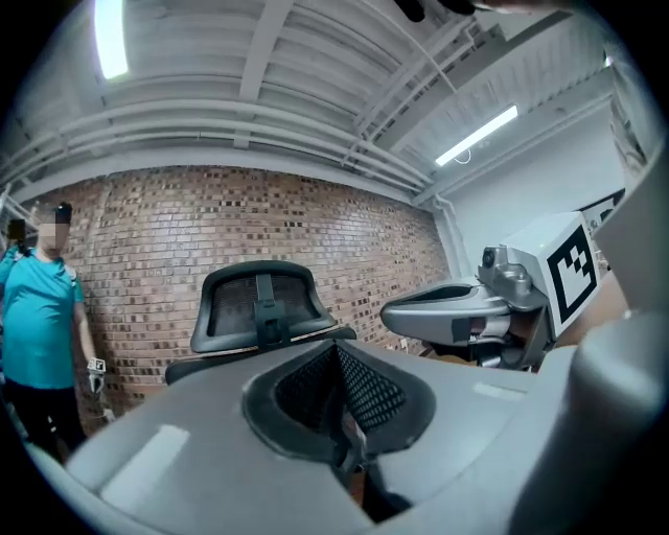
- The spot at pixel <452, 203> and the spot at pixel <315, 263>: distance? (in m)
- 3.00 m
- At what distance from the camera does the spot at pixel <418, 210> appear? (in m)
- 2.74 m
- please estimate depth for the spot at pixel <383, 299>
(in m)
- 1.68 m
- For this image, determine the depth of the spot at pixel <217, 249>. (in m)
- 1.00 m
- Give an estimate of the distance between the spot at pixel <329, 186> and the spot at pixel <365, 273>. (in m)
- 1.08 m
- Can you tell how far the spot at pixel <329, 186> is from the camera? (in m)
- 1.73 m
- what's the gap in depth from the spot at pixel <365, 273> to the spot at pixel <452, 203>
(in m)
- 0.92 m
